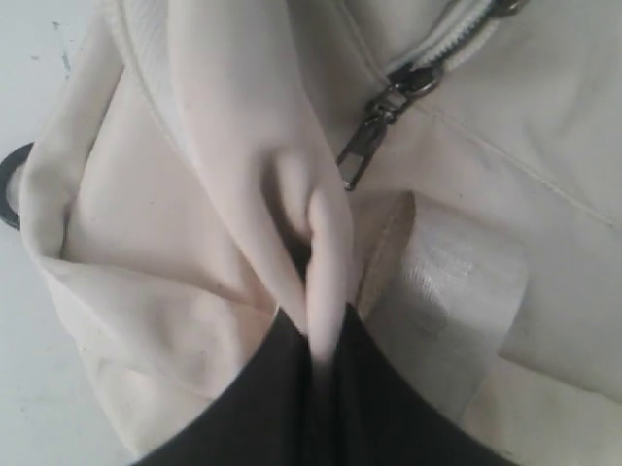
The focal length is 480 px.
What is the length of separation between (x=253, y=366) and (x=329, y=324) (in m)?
0.020

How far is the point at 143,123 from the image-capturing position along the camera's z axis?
0.151 metres

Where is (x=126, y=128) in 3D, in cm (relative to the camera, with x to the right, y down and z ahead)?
(-5.8, -2.6, 15.2)

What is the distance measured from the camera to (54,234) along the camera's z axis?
0.150 m

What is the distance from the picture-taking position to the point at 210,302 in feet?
0.462

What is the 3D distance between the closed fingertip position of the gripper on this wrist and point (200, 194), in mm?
60

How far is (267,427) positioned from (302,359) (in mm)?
23

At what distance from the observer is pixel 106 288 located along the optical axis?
140 millimetres

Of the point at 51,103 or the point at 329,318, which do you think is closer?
the point at 329,318

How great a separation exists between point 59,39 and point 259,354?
0.158m

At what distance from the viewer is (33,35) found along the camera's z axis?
0.185 metres

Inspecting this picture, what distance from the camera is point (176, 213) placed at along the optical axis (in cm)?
15.0

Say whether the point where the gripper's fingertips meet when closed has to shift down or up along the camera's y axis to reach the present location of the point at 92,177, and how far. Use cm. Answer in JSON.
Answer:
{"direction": "up", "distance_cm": 4.3}

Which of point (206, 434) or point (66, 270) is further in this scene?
point (66, 270)

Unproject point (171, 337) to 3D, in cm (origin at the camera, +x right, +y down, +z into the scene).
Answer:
(-4.0, 3.6, 13.8)

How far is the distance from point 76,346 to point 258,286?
7.8 cm

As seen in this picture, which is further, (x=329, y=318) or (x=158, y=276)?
(x=158, y=276)

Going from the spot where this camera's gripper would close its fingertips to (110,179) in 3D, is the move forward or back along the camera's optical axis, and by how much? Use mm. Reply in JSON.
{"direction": "forward", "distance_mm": 31}

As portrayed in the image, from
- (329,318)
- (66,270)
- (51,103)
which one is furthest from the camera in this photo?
(51,103)

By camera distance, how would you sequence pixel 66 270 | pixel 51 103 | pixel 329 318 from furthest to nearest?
pixel 51 103 → pixel 66 270 → pixel 329 318

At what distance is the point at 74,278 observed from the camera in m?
0.141

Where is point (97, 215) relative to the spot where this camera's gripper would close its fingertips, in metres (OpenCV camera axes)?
(-0.068, -0.031, 0.031)

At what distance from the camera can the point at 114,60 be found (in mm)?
155

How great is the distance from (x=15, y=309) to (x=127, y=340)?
0.060m

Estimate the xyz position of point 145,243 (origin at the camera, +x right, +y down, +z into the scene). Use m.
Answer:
(-0.051, 0.010, 0.149)

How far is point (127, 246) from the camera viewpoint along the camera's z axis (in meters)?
0.149

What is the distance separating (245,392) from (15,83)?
0.163 m
